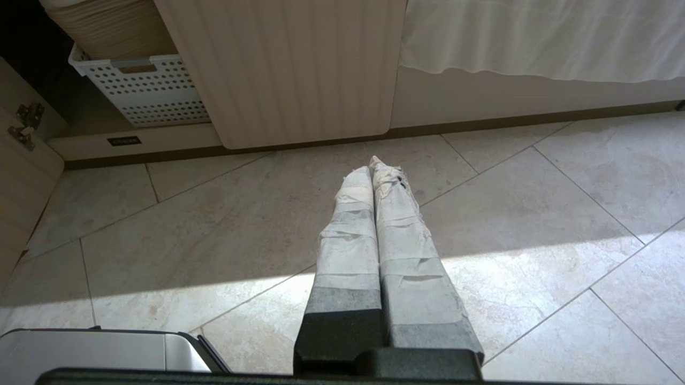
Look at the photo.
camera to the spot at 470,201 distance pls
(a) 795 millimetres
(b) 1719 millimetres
a

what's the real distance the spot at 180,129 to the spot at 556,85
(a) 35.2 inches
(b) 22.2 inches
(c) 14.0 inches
a

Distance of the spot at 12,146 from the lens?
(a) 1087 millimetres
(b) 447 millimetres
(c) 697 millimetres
c

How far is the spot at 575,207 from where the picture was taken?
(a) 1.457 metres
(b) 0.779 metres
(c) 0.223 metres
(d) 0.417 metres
b

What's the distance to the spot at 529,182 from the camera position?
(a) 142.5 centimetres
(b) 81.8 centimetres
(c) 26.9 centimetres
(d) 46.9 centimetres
b

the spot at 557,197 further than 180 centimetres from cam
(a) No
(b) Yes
a

